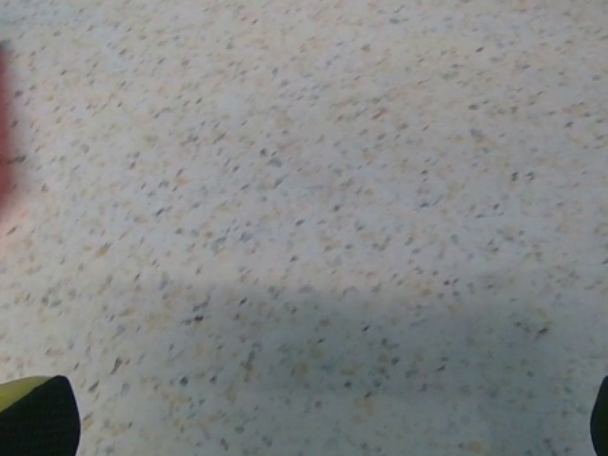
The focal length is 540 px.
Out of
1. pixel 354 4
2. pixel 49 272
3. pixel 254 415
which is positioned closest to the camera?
pixel 254 415

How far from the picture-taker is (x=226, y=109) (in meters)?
0.227

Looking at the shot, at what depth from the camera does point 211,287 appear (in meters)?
0.182

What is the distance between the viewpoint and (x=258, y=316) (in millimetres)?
176

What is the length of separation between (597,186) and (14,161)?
9.03 inches

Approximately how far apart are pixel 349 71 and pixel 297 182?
0.067 m

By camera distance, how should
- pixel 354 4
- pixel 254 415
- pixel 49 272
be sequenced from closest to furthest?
pixel 254 415, pixel 49 272, pixel 354 4

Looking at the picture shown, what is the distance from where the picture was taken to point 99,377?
0.544 feet

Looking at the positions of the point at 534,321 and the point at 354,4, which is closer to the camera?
the point at 534,321

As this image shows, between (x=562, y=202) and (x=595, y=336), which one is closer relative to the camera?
(x=595, y=336)

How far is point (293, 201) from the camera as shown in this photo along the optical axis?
0.661ft

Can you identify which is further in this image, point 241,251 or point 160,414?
point 241,251

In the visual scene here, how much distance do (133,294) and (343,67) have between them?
5.35 inches

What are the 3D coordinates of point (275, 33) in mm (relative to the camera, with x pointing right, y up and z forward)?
(-14, 94, 255)

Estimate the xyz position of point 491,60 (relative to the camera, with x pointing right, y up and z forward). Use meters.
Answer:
(0.088, 0.079, 0.245)

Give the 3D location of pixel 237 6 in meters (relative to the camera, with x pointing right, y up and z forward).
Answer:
(-0.034, 0.112, 0.267)

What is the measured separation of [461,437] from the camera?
156 mm

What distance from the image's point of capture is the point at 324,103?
230mm

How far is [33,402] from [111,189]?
0.427 feet

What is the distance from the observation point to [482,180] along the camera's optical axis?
207 mm

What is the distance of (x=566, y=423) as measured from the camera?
0.157m

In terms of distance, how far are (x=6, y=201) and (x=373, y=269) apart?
0.452 feet
